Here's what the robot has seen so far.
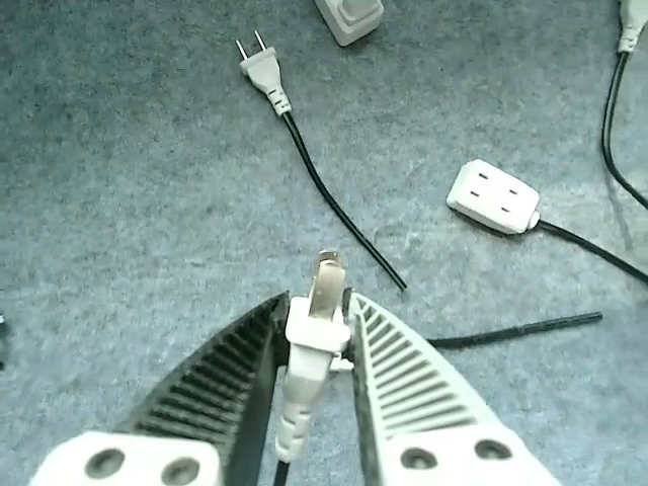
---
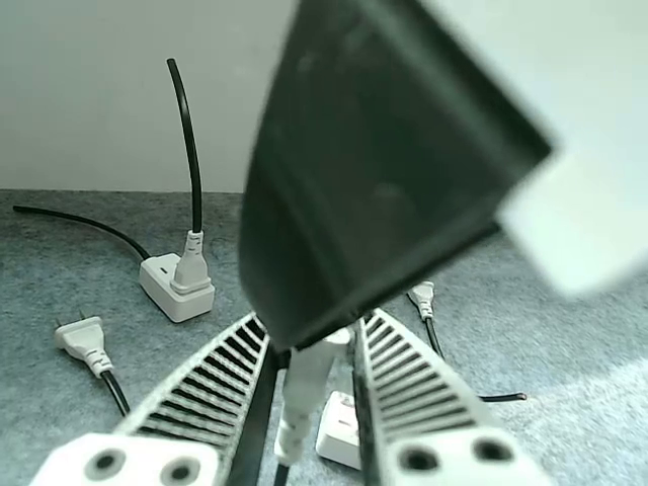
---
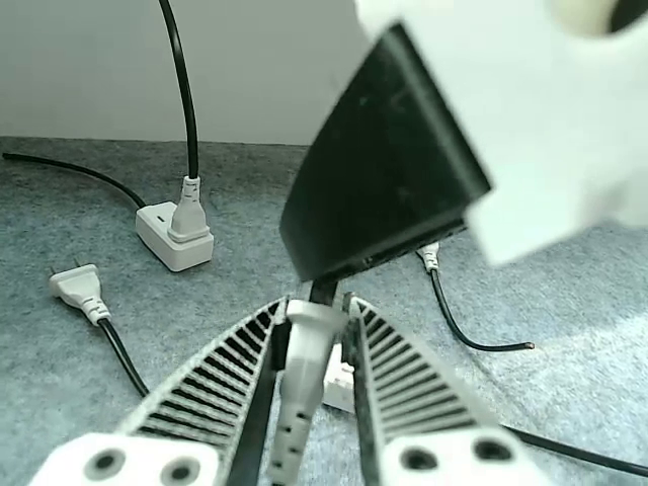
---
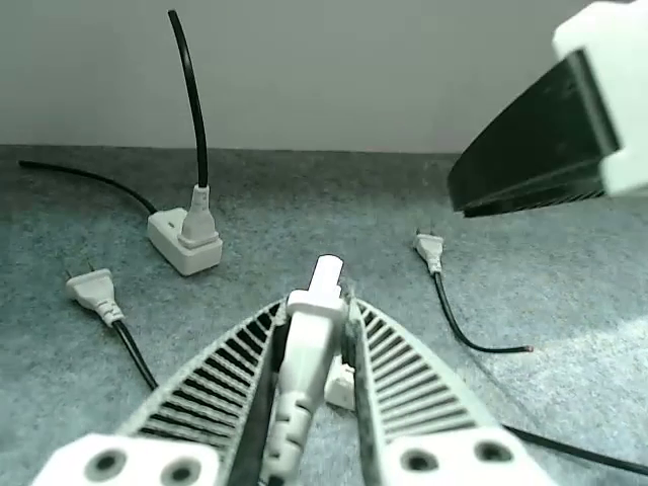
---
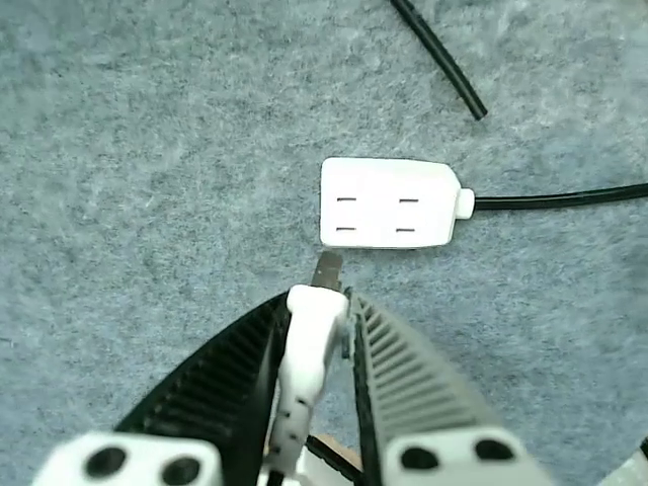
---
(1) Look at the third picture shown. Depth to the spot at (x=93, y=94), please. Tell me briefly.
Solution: Depth: 36.4 cm.
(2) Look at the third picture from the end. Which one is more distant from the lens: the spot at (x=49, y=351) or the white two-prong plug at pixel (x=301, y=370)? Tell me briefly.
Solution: That would be the spot at (x=49, y=351).
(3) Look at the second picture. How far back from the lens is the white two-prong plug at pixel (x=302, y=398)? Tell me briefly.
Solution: Looks like 11.9 cm.
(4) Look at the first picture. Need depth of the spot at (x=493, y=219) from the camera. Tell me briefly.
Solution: Maybe 26.8 cm.
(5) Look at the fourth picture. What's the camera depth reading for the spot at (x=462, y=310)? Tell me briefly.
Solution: I'd say 33.2 cm.
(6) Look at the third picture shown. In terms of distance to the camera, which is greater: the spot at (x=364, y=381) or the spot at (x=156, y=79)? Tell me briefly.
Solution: The spot at (x=156, y=79), it's more distant.
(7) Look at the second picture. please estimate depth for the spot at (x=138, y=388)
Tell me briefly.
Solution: It's roughly 24.7 cm from the lens.
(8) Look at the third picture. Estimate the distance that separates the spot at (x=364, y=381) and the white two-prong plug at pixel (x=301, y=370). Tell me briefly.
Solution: Approximately 2.3 cm.
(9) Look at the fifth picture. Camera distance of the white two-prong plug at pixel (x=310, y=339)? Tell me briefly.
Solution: Roughly 11.7 cm.
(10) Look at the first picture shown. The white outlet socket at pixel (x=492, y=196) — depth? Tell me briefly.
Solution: Estimated at 26.7 cm.
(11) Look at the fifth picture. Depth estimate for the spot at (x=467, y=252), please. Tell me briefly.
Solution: The depth is 19.6 cm.
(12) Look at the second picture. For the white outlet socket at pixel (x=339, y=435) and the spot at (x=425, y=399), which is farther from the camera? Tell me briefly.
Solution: The white outlet socket at pixel (x=339, y=435).
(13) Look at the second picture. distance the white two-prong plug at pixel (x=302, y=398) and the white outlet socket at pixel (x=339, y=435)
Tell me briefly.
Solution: Somewhere around 12.3 cm.
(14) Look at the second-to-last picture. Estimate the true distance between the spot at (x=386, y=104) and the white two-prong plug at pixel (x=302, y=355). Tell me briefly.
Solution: Roughly 42.7 cm in a straight line.
